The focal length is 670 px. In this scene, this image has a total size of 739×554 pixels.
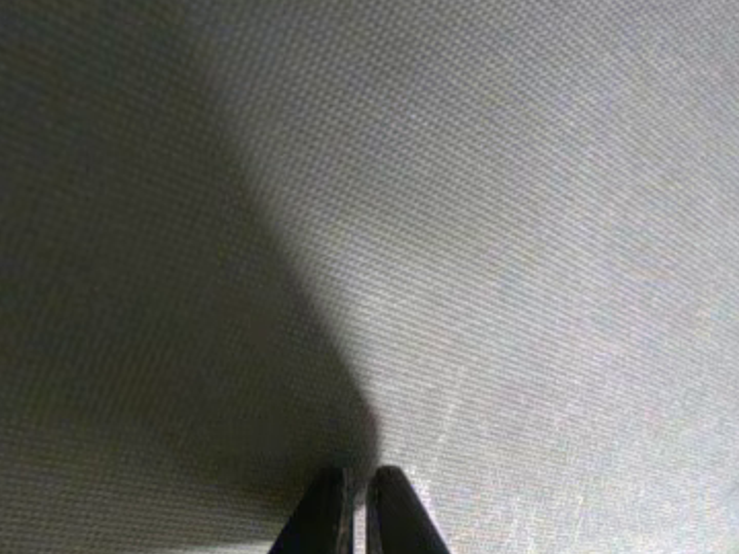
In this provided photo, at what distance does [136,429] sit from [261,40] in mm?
47

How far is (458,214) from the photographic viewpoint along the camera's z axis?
0.290ft

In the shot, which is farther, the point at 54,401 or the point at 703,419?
the point at 703,419

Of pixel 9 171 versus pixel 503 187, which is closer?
pixel 9 171

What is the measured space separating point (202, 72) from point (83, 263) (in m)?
0.02

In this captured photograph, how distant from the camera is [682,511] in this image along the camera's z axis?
145 millimetres

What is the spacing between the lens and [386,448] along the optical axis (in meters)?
0.10

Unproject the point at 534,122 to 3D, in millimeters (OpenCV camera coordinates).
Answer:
(22, -21, 88)

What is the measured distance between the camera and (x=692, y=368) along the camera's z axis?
127mm

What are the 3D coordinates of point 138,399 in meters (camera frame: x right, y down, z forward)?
(-0.027, 0.014, 0.077)

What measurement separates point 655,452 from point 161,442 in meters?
0.10

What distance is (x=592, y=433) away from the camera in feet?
0.39

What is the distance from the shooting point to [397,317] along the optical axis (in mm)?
90

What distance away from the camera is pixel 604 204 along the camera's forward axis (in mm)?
100

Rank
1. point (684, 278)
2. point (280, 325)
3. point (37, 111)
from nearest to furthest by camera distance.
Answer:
point (37, 111) → point (280, 325) → point (684, 278)

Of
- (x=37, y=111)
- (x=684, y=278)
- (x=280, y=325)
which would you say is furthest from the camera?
(x=684, y=278)

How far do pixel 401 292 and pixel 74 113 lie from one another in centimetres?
4.5

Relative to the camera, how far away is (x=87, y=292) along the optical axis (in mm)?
70

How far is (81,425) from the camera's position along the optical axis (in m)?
0.07

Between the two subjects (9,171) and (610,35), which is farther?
(610,35)

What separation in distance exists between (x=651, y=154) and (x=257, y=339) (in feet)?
0.21

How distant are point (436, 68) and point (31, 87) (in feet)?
0.14

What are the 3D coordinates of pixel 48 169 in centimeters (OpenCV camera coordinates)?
(-3.1, -1.0, 6.4)
